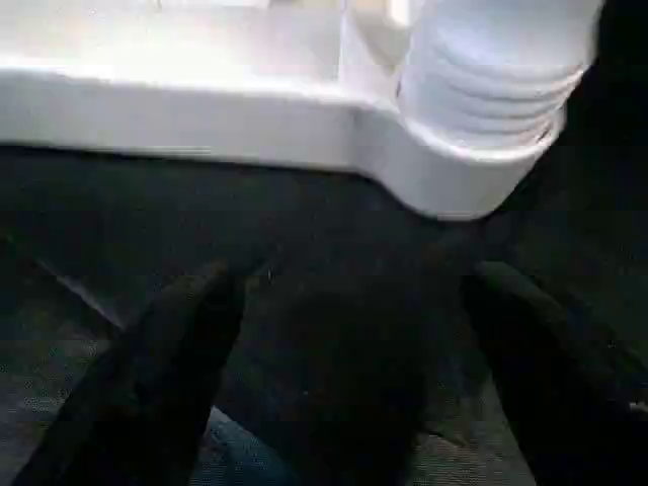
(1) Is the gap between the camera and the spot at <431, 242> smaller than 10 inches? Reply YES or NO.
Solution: YES
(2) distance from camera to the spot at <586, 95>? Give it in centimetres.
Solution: 18.8 centimetres
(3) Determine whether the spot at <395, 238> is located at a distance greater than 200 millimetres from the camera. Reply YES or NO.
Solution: NO
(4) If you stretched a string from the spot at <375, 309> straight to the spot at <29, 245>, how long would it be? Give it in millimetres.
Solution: 117 millimetres
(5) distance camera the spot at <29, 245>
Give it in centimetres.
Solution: 13.3 centimetres
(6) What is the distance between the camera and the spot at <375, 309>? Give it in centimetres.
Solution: 12.8 centimetres
